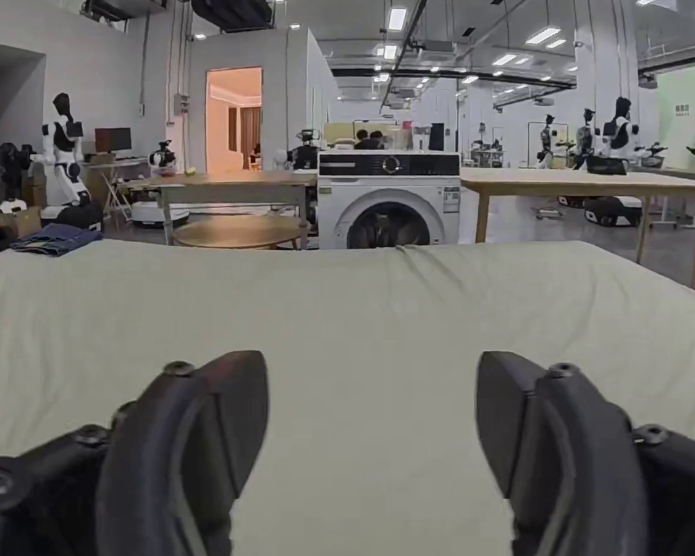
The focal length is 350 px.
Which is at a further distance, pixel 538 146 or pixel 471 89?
pixel 471 89

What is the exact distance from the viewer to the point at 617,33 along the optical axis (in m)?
3.98

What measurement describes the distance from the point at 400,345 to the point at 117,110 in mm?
6321

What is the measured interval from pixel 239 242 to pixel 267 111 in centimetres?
505.2

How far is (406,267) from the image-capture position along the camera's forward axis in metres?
0.86

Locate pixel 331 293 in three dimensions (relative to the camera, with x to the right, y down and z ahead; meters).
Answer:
(-0.033, 0.032, 0.725)

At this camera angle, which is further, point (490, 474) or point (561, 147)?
point (561, 147)

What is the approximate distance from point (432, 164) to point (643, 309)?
3.202 ft

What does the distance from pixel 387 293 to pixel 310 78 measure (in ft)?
21.06

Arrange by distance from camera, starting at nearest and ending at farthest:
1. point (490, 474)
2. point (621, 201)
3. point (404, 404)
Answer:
point (490, 474)
point (404, 404)
point (621, 201)

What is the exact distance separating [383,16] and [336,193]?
839.5cm

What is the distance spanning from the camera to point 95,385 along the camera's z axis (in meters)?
0.40

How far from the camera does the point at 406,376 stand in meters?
0.46

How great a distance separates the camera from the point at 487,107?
686.0 centimetres

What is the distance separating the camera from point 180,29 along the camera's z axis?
477.4 centimetres

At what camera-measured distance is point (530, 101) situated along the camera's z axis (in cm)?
652.3

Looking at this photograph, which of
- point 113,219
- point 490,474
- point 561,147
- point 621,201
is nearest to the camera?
point 490,474

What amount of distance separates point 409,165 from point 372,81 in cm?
734.4

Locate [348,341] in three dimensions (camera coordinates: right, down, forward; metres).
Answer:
(0.001, 0.100, 0.550)

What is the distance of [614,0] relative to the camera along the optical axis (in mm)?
3724

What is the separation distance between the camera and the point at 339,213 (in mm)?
1396

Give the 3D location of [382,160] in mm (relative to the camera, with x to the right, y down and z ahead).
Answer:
(137, -456, 1308)

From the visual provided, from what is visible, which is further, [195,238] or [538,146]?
[538,146]
